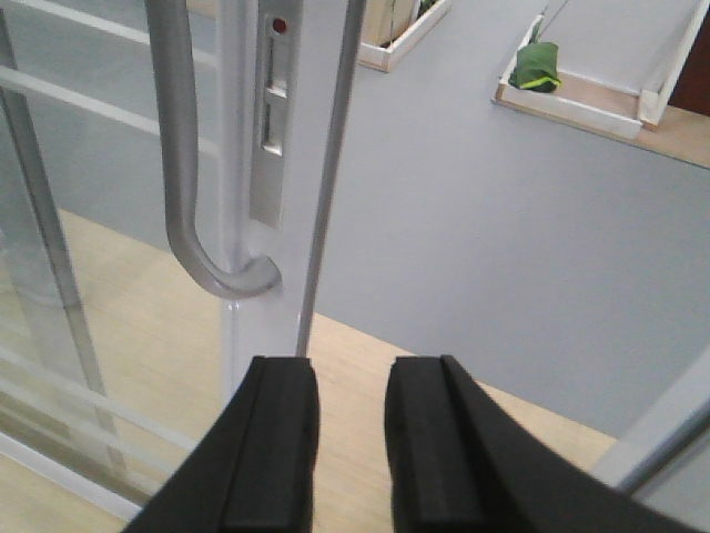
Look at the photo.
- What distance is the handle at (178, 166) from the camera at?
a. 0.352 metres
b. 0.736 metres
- a
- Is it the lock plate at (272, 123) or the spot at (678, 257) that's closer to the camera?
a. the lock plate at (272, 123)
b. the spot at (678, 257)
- a
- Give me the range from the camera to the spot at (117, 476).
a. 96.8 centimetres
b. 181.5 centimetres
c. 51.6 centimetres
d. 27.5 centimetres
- a
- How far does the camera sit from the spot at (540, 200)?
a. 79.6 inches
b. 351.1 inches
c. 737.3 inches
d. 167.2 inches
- a
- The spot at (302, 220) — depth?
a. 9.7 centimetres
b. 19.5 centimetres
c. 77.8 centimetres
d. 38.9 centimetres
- d
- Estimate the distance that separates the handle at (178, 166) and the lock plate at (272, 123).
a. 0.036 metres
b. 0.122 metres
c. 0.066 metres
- c
